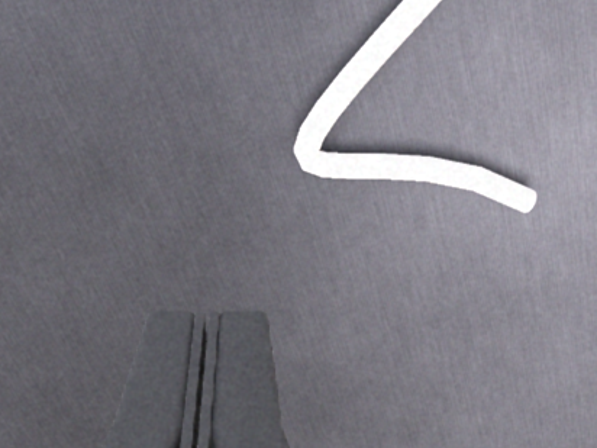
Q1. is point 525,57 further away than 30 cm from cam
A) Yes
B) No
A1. B)

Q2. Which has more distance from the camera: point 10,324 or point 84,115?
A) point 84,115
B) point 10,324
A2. B)

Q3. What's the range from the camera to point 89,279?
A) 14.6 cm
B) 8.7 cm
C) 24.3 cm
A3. C)

